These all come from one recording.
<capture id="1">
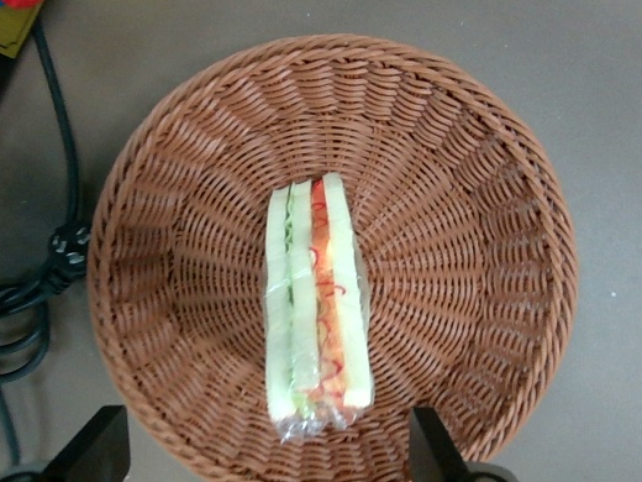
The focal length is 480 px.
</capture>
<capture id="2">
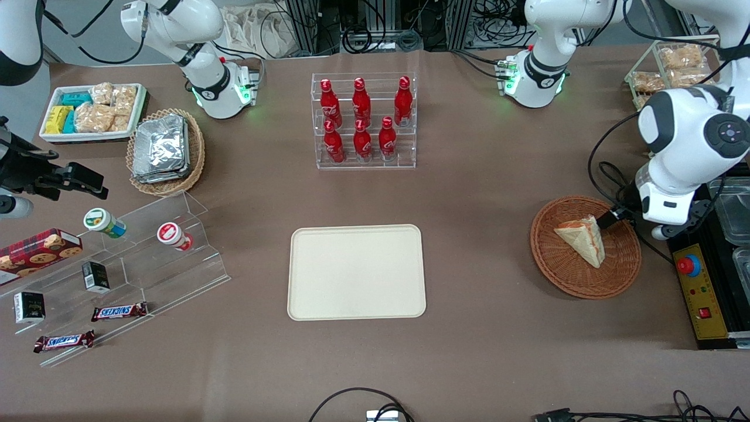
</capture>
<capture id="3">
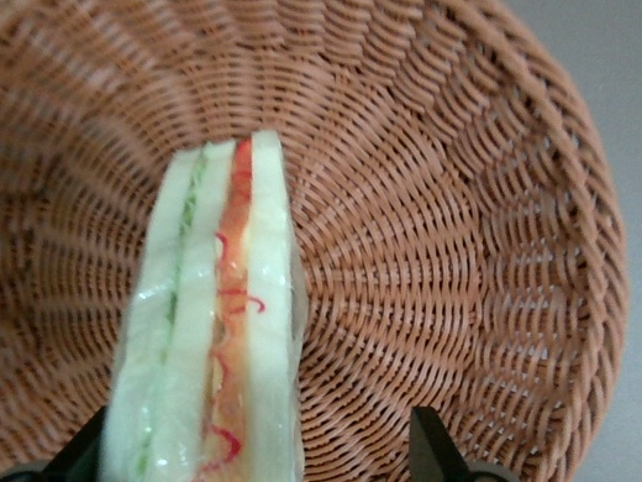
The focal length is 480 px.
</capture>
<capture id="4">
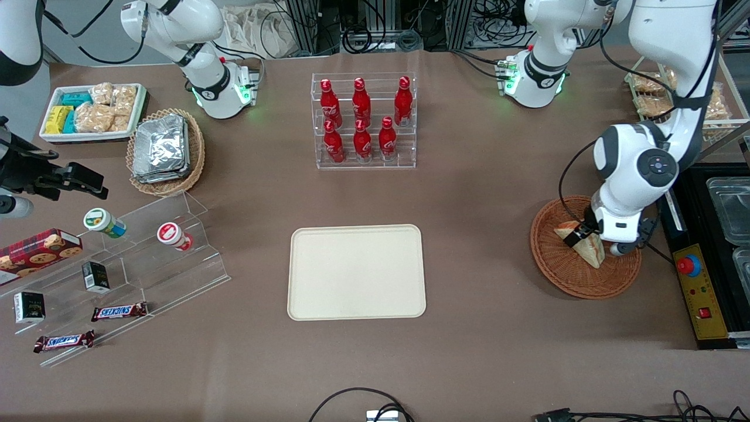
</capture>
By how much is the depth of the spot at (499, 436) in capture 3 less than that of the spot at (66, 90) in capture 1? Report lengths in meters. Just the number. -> 0.132
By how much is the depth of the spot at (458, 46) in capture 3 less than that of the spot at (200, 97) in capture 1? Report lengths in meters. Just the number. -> 0.092
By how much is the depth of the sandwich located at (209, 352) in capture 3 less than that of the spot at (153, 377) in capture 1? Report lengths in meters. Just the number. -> 0.171
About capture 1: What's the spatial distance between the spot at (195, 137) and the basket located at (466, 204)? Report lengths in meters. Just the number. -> 0.180
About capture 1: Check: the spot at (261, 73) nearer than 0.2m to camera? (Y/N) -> N
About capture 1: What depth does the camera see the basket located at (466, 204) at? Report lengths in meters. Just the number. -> 0.320
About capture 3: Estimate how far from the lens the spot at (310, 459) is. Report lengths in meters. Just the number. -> 0.227
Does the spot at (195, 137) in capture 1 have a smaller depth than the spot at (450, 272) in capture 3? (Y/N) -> N
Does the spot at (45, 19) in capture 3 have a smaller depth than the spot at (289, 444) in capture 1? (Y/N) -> Y
